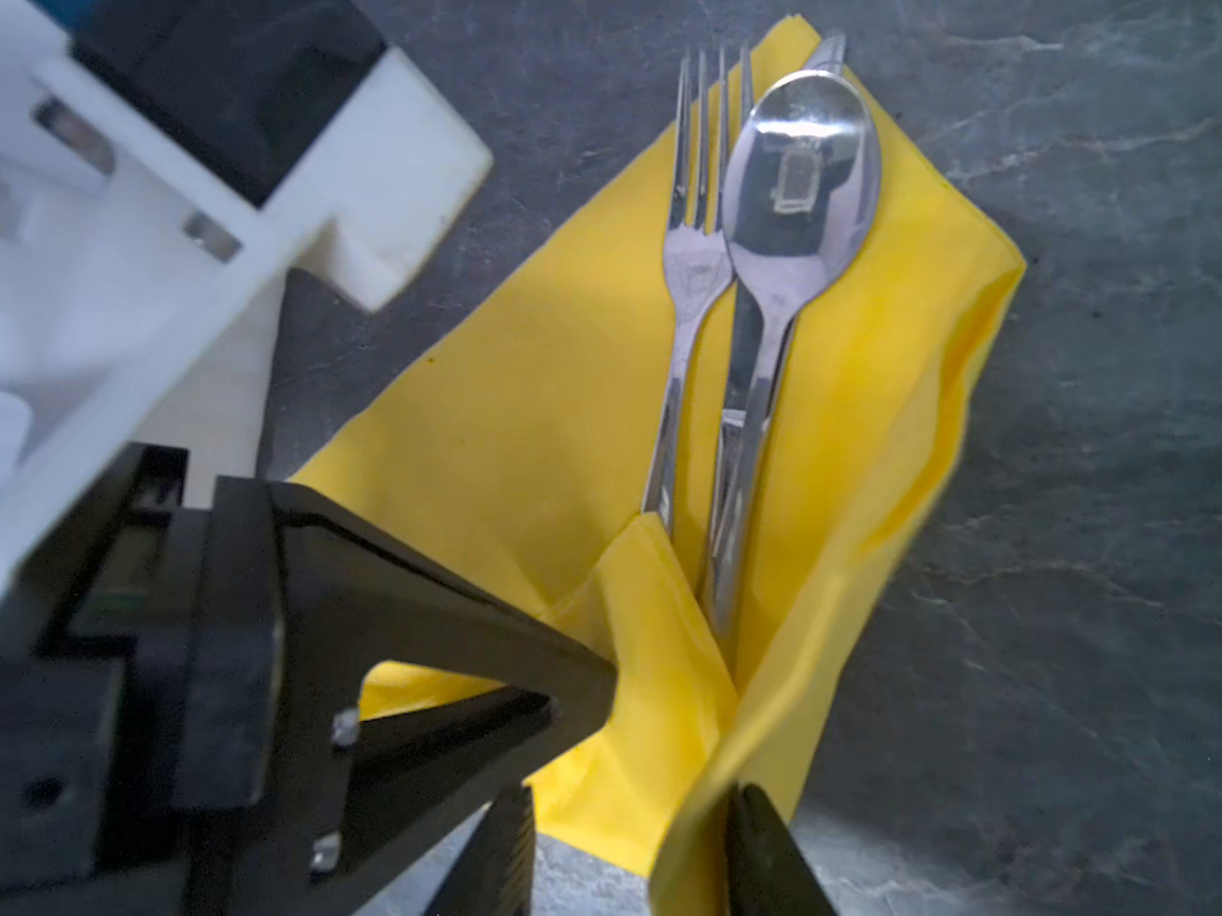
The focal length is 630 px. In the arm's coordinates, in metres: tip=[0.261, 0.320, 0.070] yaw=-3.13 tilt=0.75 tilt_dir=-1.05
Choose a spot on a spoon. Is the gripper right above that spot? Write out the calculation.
Spoon: at (800, 187)
Spot straight below the gripper: (709, 745)
Gap right in the picture ≈ 0.025 m
Gap up in the picture ≈ 0.118 m
Picture right, in the arm's axes = (cos(yaw), sin(yaw)) = (cos(-3.13), sin(-3.13)) = (-1.000, -0.012)
Picture up, in the arm's axes = (-sin(yaw), cos(yaw)) = (0.012, -1.000)
Move = gap right * picture right + gap up * picture up = 0.025 * (-1.000, -0.012) + 0.118 * (0.012, -1.000) = (-0.024, -0.118) m
Goal = tip + move = (0.261, 0.320) + (-0.024, -0.118) = (0.237, 0.202) m
Length of the move = sqrt((-0.024)^2 + (-0.118)^2) = 0.120 m
Lined up (within 0.02 m)? 0.120 >= 0.02, so no
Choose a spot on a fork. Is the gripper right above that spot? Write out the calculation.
Fork: at (695, 253)
Spot straight below the gripper: (709, 745)
Gap right in the picture ≈ -0.002 m
Gap up in the picture ≈ 0.111 m
Picture right, in the arm's axes = (cos(yaw), sin(yaw)) = (cos(-3.13), sin(-3.13)) = (-1.000, -0.012)
Picture up, in the arm's axes = (-sin(yaw), cos(yaw)) = (0.012, -1.000)
Move = gap right * picture right + gap up * picture up = -0.002 * (-1.000, -0.012) + 0.111 * (0.012, -1.000) = (0.003, -0.111) m
Goal = tip + move = (0.261, 0.320) + (0.003, -0.111) = (0.264, 0.209) m
Length of the move = sqrt(0.003^2 + (-0.111)^2) = 0.111 m
Lined up (within 0.02 m)? 0.111 >= 0.02, so no
